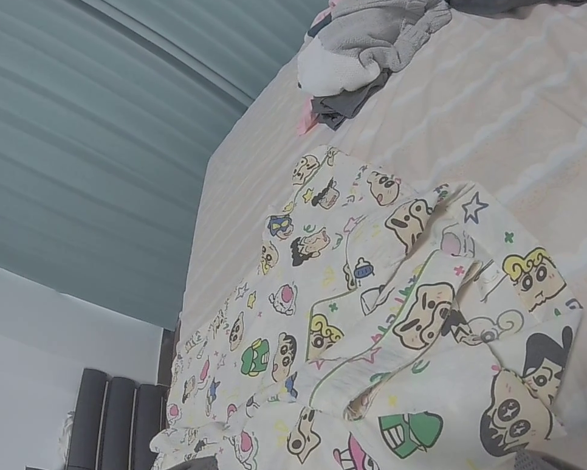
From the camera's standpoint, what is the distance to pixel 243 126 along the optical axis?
118.0 centimetres

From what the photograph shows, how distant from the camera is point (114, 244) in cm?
183.5

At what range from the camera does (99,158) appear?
1.546 meters

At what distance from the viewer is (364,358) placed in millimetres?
204

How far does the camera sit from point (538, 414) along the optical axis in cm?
10.1

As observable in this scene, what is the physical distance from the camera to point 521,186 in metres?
0.198

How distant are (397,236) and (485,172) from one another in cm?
9.3

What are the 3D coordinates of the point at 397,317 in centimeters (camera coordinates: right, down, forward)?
(7.4, 5.8, 21.1)

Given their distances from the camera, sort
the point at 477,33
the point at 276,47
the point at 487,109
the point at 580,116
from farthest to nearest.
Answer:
the point at 276,47, the point at 477,33, the point at 487,109, the point at 580,116

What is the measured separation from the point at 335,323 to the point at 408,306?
0.076m

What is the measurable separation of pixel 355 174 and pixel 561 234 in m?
0.228

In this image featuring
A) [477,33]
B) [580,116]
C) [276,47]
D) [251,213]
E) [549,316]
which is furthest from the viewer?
[276,47]

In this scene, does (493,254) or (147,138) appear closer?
(493,254)

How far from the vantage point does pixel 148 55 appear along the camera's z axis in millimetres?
1323

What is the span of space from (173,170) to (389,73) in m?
1.426

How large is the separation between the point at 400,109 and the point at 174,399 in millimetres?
609

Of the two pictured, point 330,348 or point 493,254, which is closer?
point 493,254

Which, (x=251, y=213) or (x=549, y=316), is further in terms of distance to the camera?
(x=251, y=213)

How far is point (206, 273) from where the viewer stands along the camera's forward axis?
0.698 meters

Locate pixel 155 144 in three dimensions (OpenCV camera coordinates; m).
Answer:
(-0.692, -0.463, 1.568)

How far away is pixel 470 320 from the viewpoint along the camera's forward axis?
17.5cm

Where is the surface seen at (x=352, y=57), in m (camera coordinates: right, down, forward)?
(0.075, -0.263, 0.439)

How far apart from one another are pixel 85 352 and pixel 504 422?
7.389 feet
